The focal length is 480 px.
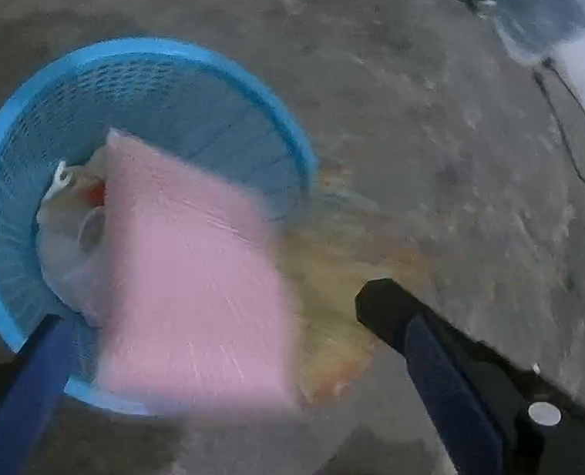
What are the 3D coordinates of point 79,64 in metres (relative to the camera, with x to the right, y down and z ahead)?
(-0.135, -0.110, 0.266)

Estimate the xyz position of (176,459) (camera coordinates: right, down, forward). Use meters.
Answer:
(-0.126, 0.258, 0.490)

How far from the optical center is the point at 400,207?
0.689m

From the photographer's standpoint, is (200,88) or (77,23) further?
(77,23)

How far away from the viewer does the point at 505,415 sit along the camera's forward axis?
78mm

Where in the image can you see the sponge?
[196, 279]

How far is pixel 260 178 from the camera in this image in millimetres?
377

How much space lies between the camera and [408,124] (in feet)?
2.354

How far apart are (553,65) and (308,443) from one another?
1081 mm

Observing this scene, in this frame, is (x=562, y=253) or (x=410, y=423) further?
(x=562, y=253)

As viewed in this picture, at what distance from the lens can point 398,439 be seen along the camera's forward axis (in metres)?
0.658

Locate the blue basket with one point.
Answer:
(7, 184)

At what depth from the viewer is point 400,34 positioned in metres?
0.737

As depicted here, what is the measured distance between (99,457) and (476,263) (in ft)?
2.104

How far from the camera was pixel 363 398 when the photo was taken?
2.061ft

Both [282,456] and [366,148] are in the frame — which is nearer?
[282,456]

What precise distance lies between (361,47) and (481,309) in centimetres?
47.6

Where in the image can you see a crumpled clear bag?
(72, 245)

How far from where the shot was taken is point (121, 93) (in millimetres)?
305

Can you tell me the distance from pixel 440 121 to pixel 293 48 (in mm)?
294
